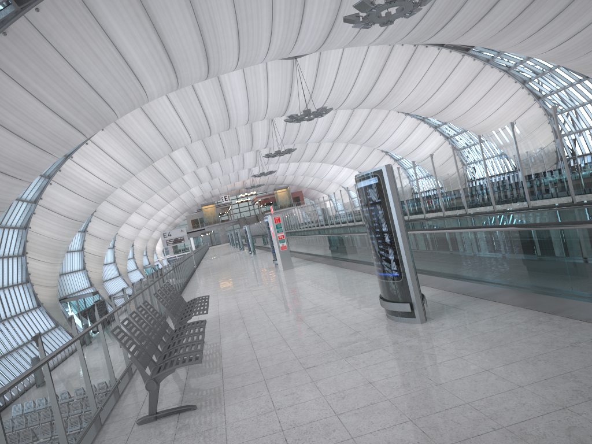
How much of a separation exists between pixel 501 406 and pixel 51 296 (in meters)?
47.6

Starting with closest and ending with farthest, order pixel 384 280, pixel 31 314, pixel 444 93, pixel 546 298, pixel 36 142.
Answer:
1. pixel 546 298
2. pixel 384 280
3. pixel 36 142
4. pixel 31 314
5. pixel 444 93

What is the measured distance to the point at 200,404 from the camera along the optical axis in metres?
4.80

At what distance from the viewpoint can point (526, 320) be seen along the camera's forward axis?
16.8 ft

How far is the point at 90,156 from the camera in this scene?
4082 cm

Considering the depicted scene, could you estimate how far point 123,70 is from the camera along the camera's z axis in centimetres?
2591

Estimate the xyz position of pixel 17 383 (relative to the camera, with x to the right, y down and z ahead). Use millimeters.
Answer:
(-1777, 1028, 3273)

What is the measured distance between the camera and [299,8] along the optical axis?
2715 centimetres

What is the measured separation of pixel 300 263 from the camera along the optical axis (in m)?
17.9

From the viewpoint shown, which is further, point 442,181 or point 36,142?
point 36,142

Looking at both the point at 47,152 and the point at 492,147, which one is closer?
the point at 492,147

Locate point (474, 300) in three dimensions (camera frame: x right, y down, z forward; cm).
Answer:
(226, 99, 647)

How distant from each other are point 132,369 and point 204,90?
36.8 meters

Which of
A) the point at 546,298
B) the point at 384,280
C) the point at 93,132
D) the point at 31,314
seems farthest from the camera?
the point at 31,314

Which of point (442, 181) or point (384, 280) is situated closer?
point (384, 280)

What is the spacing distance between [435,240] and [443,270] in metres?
0.46

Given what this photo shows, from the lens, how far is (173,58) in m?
27.1

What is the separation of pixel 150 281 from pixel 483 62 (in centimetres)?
4168

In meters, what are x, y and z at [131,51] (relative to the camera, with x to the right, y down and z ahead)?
(-8.04, -8.35, 25.07)

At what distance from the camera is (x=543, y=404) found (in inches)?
127

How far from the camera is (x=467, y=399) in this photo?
11.7ft

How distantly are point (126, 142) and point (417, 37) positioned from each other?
24.0 meters

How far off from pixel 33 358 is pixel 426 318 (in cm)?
415
